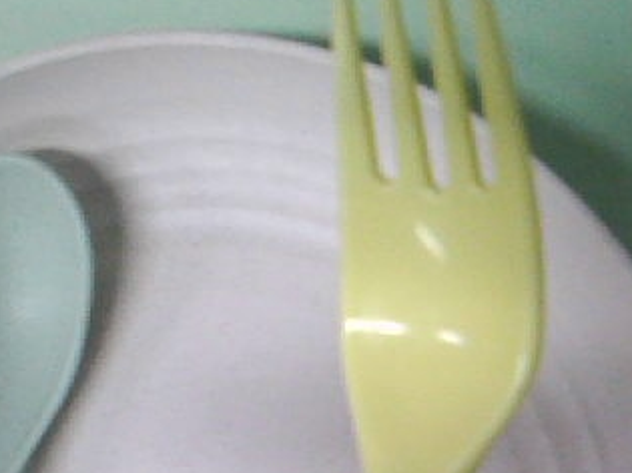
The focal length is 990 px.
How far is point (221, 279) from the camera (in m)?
0.23
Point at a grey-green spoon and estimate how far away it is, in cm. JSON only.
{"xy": [19, 249], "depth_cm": 22.8}
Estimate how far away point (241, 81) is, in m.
0.22
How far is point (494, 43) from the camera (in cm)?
12.6
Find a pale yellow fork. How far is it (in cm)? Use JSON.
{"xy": [442, 255], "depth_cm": 11.4}
